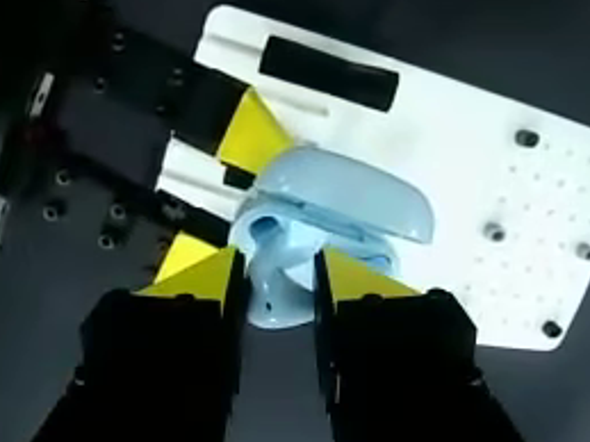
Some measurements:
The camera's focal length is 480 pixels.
- the small light blue earbud at (276, 279) z distance from camera: 5.4 inches
- the spot at (247, 386) distance to camera: 12.5 inches
- depth difference (the spot at (577, 28) farther than the open case at (342, 199)): 5.4 inches
- Distance (the spot at (529, 340), the spot at (247, 386)): 7.7 inches
- Distance (the small light blue earbud at (276, 279), the spot at (579, 83)): 9.8 inches
- camera proximity the spot at (53, 176) vs the spot at (579, 83): the spot at (53, 176)
- distance camera to the spot at (35, 249): 11.1 inches
